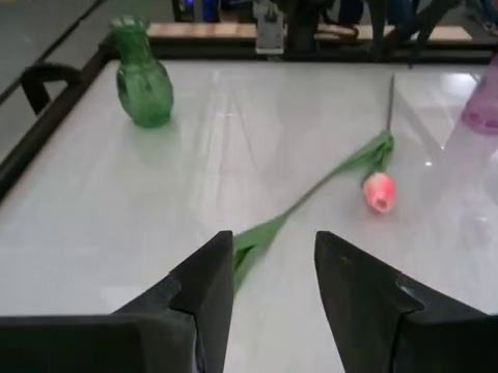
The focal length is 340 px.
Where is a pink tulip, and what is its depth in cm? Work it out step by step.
Position in the image: (380, 190)
Edges: (364, 192), (395, 192)
Apparent size = 395 - 364 = 31 px
Actual size ≈ 3.1 cm
Distance = focal length * actual size / apparent size = 340 * 3.1 / 31 = 34.0 cm
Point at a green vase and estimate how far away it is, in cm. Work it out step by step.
Position in the image: (144, 87)
Edges: (137, 20), (149, 127)
Apparent size = sqrt((149 - 137)^2 + (127 - 20)^2) = 108 px
Actual size ≈ 13.5 cm
Distance = focal length * actual size / apparent size = 340 * 13.5 / 108 = 42.5 cm
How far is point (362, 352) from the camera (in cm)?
7.4
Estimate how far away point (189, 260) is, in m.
0.083
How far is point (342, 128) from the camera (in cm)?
47.1
